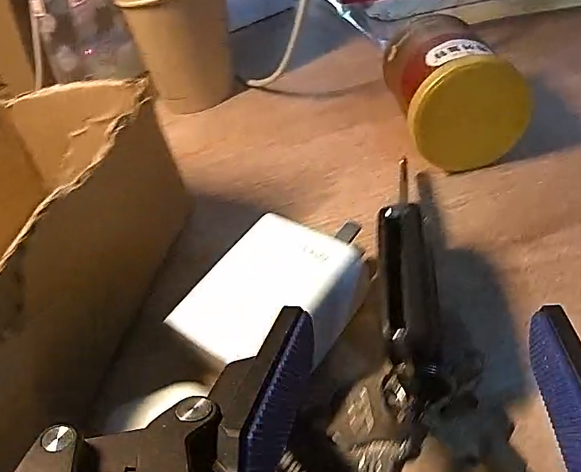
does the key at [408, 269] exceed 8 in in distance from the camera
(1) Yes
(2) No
(2)
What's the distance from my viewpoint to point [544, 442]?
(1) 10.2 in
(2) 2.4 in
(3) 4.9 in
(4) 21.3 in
(3)
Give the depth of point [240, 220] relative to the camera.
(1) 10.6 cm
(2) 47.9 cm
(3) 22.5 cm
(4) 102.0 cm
(3)
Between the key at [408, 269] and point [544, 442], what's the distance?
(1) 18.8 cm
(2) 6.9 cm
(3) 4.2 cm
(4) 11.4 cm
(2)
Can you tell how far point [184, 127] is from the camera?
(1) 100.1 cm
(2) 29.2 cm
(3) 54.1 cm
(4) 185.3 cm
(2)
